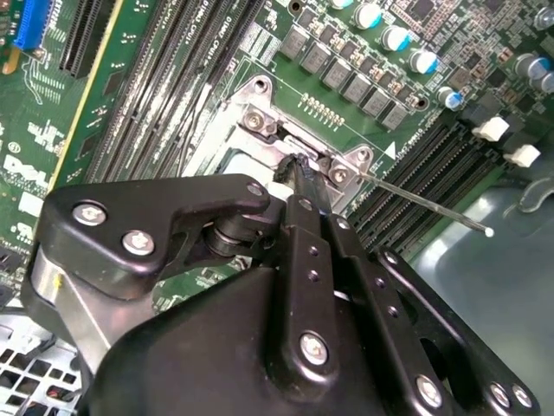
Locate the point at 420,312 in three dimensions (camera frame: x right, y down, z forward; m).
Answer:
(0.044, 0.033, 0.104)

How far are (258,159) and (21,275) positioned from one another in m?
0.16

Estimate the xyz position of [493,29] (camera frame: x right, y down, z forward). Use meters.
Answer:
(0.086, -0.069, 0.133)

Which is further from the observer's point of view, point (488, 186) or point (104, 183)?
point (488, 186)

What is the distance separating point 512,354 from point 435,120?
9.8 centimetres

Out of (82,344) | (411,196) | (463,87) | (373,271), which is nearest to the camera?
(82,344)

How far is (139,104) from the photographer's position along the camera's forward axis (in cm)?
14.7

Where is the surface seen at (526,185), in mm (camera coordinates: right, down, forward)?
(114, -9, 154)

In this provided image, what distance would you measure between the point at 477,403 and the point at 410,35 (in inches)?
4.96

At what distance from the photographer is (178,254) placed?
0.10m

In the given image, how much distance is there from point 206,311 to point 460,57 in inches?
5.49

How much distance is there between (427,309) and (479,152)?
0.09 metres

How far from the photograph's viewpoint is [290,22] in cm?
13.3

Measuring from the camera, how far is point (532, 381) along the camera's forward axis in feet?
0.38

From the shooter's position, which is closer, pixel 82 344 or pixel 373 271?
pixel 82 344

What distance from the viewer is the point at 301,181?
0.473 feet

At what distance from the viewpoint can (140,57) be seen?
138mm

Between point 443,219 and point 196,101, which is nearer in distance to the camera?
point 196,101

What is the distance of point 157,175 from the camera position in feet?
0.54

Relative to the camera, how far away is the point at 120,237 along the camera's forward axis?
0.07 m

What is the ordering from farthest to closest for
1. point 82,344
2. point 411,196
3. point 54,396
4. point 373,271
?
1. point 54,396
2. point 411,196
3. point 373,271
4. point 82,344

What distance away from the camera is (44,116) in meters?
0.15

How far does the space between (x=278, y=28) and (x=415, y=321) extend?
117mm
